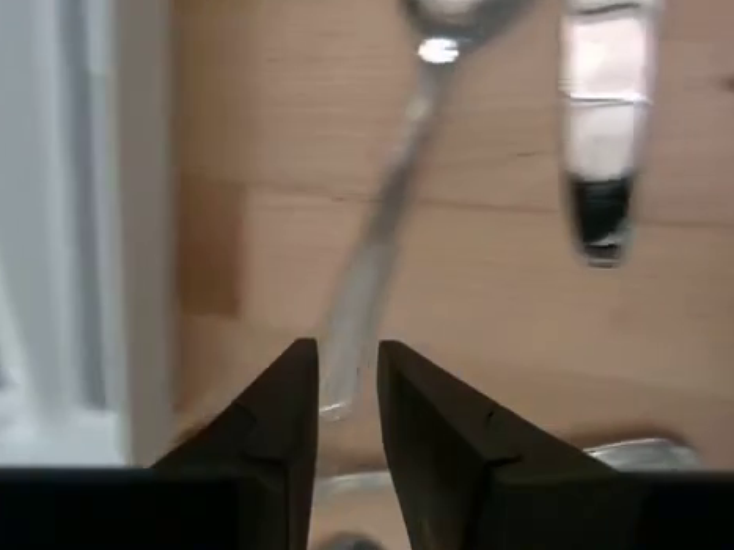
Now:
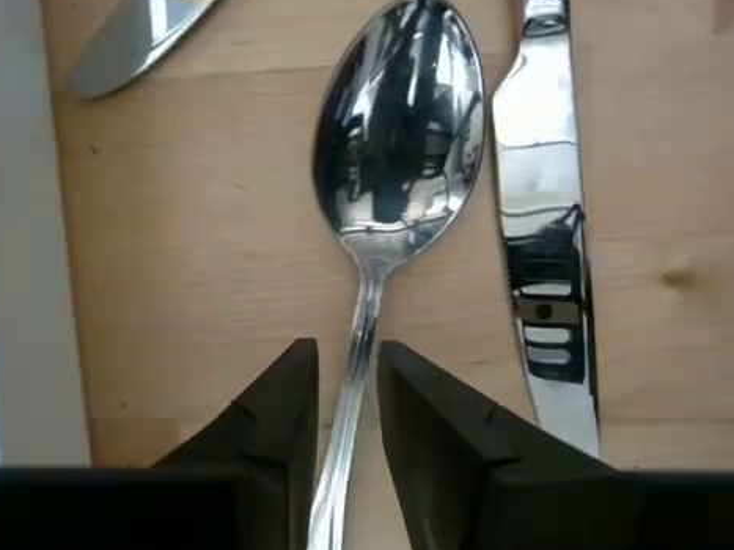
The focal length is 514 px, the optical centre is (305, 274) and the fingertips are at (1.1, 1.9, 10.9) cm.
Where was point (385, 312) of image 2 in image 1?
[445, 103]
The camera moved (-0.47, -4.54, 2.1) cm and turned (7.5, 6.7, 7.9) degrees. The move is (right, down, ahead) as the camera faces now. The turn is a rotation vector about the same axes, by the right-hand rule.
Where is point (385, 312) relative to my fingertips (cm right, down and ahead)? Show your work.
Match in image 1: (445, 103)
Lens distortion: small
Corrected for the turn = (445, 103) rotated by (-7.5, -6.7, -7.9) degrees = (360, 165)
Disparity in y = 165 - 312 = -147 px
Pixels from centre = 165 - 274 = -109 px
Depth = (focal length × move down - pixels from centre × move ahead) / disparity = (514 × (-4.54) - (-109) × 2.1) / (-147) = (-2333.56 - (-228.9)) / (-147) = -2104.66 / (-147) = 14.3 cm
Right of the camera = (x - centre x) × depth / focal length = (385 - 305) × 14.3 / 514 = 2.2 cm
Down from the camera = (y - centre y) × depth / focal length = (312 - 274) × 14.3 / 514 = 1.1 cm
Offset = (right, down, depth) - fingertips = (2.2, 1.1, 14.3) - (1.1, 1.9, 10.9) = (1.1, -0.8, 3.4) cm
Is that point where the fingertips would close? no
